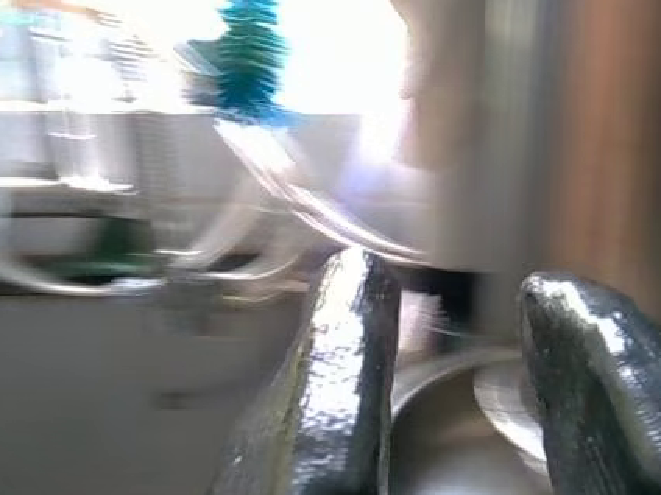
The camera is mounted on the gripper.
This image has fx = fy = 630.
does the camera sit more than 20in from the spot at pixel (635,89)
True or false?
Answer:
false
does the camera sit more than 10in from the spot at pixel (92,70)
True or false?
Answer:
true
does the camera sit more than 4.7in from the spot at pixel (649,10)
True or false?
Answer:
true
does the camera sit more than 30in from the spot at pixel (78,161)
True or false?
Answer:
false
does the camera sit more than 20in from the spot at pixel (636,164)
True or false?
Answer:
false
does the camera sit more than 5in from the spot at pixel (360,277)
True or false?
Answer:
false
